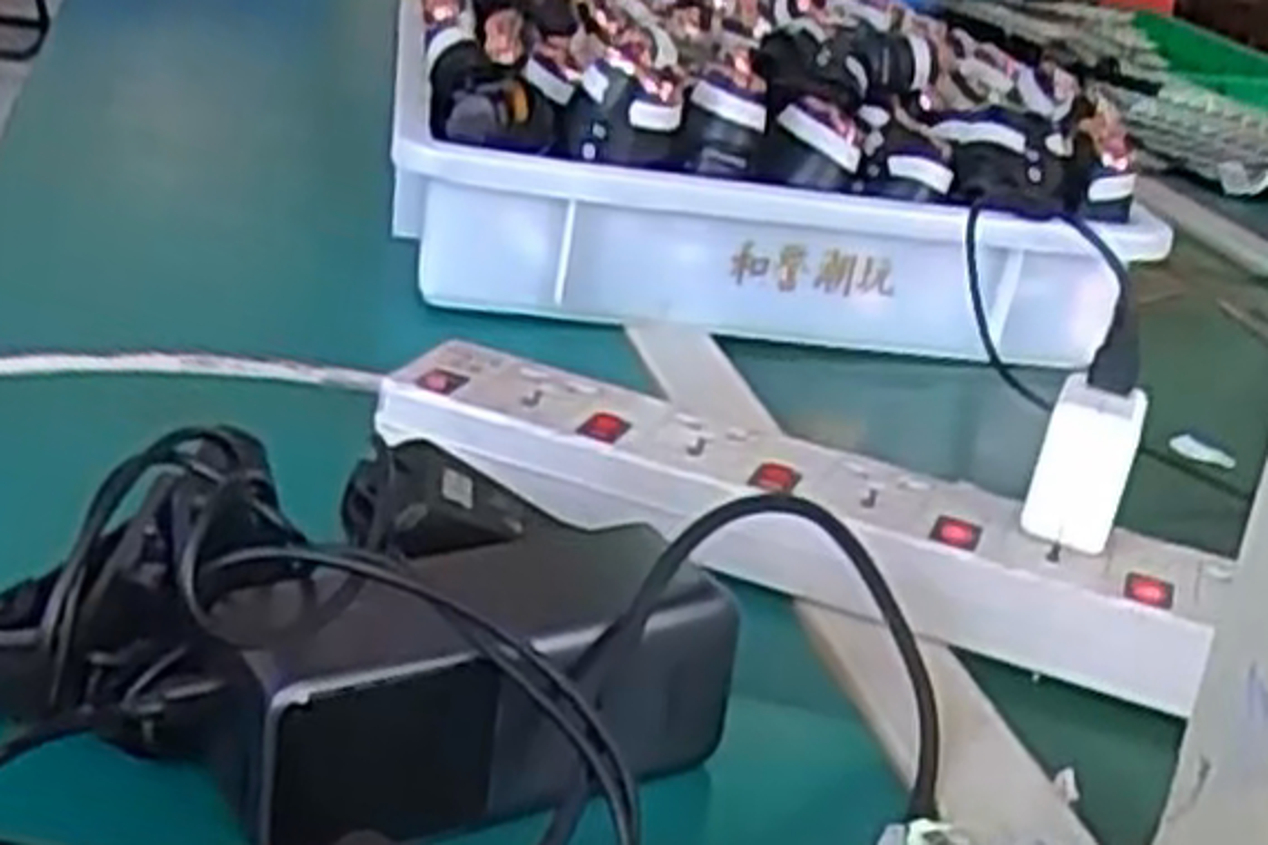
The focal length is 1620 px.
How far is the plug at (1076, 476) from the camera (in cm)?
52.3
